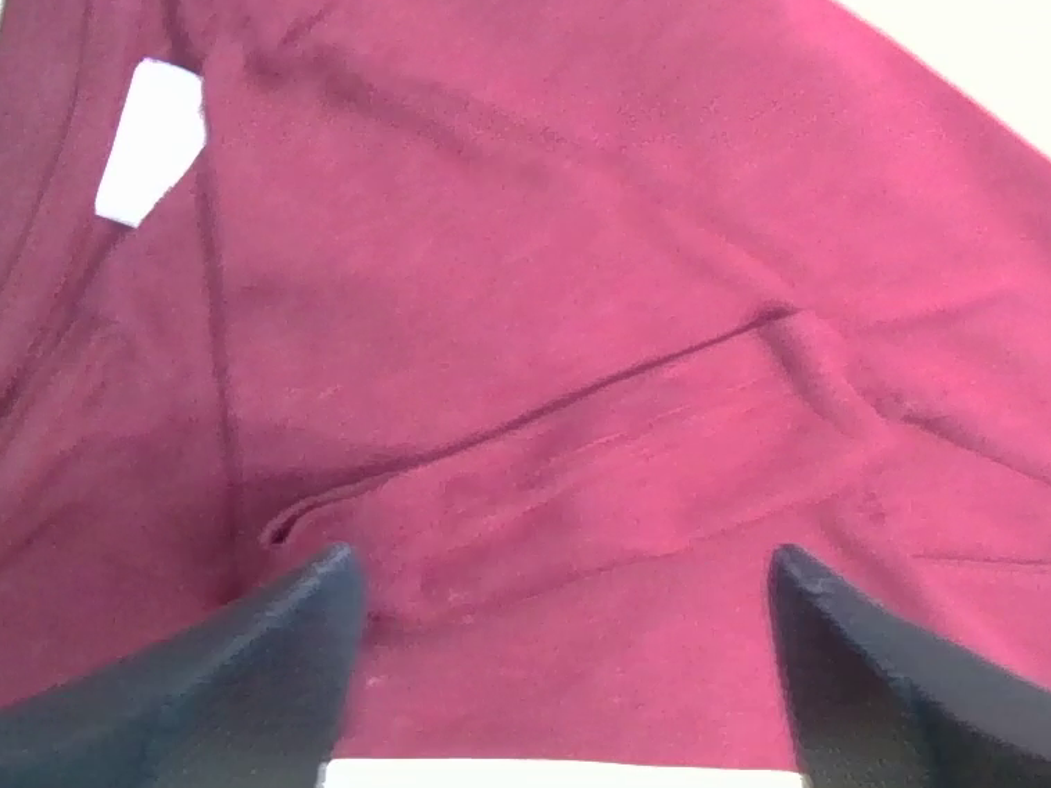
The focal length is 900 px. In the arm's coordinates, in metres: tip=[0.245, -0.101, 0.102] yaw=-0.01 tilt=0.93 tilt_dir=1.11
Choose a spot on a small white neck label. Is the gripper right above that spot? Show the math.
Small white neck label: at (150, 140)
Going straight down, the gripper lands at: (393, 511)
Gap right in the image ≈ -0.053 m
Gap up in the image ≈ 0.084 m
Image right, in the arm's axes = (cos(yaw), sin(yaw)) = (cos(-0.01), sin(-0.01)) = (1.000, -0.010)
Image up, in the arm's axes = (-sin(yaw), cos(yaw)) = (0.010, 1.000)
Move = gap right × image right + gap up × image up = -0.053 × (1.000, -0.010) + 0.084 × (0.010, 1.000) = (-0.052, 0.085) m
Goal = tip + move = (0.245, -0.101) + (-0.052, 0.085) = (0.193, -0.016) m
Length of the move = √((-0.052)² + 0.085²) = 0.100 m
Lined up (within 0.02 m)? 0.100 ≥ 0.02, so no
